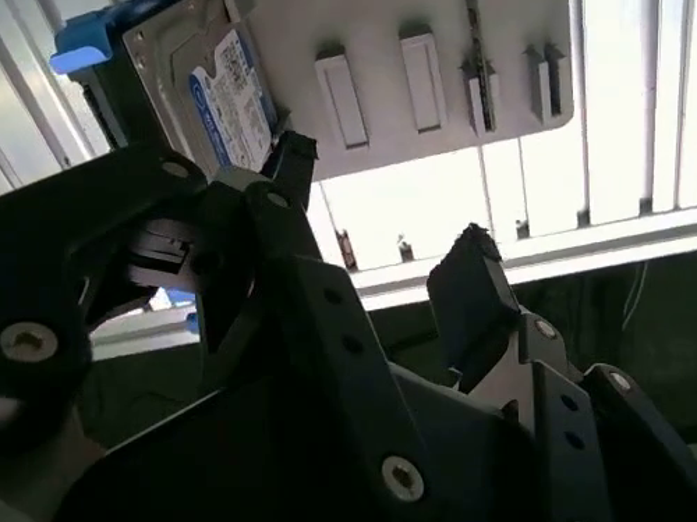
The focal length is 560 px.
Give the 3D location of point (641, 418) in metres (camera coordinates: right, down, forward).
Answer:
(0.054, 0.029, 0.103)

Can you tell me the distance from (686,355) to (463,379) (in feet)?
5.474

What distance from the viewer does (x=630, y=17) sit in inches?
11.54

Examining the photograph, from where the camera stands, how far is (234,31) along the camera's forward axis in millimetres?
265

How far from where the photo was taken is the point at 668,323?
1.454m

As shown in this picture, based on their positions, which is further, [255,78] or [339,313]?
[255,78]

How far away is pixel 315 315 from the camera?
0.081 metres

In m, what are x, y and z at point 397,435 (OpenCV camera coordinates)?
(0.006, 0.021, 0.069)

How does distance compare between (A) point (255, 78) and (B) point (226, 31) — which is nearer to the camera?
(B) point (226, 31)

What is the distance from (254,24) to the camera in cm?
29.2

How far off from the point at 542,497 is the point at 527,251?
12.82 inches

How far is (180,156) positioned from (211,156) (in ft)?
0.334

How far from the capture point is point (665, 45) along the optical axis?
30.0cm

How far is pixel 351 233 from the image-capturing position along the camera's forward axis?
377 millimetres

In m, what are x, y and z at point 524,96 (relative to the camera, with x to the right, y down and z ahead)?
(0.100, -0.094, 0.311)

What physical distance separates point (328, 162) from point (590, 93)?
15.9 cm

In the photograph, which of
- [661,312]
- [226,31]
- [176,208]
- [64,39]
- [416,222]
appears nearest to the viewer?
[176,208]

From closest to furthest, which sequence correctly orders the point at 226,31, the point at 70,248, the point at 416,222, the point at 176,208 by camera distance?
1. the point at 70,248
2. the point at 176,208
3. the point at 226,31
4. the point at 416,222

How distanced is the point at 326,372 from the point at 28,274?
0.039 meters

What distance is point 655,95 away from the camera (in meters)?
0.316

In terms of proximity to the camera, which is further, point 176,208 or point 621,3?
point 621,3

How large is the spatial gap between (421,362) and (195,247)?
1.441 metres

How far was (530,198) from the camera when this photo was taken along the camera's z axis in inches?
14.08
